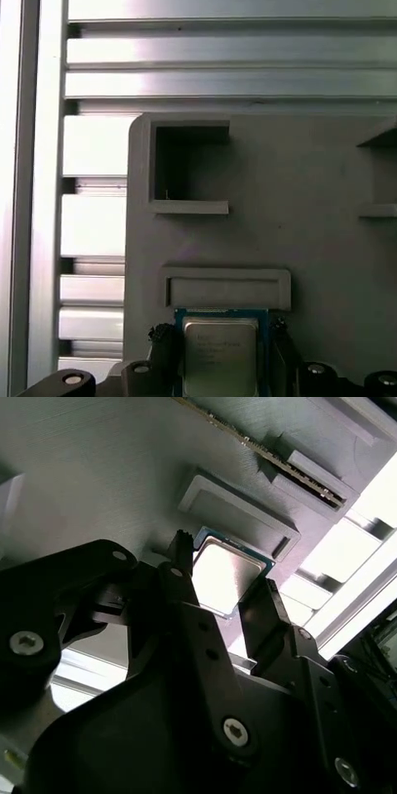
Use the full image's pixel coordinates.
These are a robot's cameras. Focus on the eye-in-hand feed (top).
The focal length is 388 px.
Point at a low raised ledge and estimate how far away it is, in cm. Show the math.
Position in the image: (224, 288)
Opposite edges: (163, 287), (291, 288)
Span in the image = √((291 − 163)² + (288 − 287)²) = 128 px
Actual span ≈ 5.6 cm
Depth = focal length × actual span / span in the image = 388 × 5.6 / 128 = 17.0 cm
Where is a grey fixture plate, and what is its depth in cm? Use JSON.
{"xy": [326, 241], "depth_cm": 18.0}
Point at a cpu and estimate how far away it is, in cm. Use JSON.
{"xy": [220, 358], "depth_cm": 14.4}
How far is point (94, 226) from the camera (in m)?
0.193
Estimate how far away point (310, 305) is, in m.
0.179
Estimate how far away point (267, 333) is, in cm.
14.7
